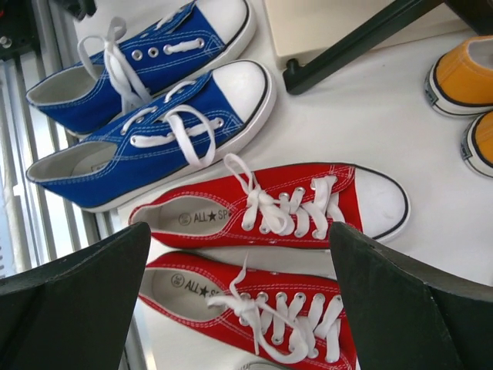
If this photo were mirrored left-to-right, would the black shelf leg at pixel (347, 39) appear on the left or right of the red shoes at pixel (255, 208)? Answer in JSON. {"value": "left"}
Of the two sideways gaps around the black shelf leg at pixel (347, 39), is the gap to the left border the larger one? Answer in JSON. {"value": "yes"}
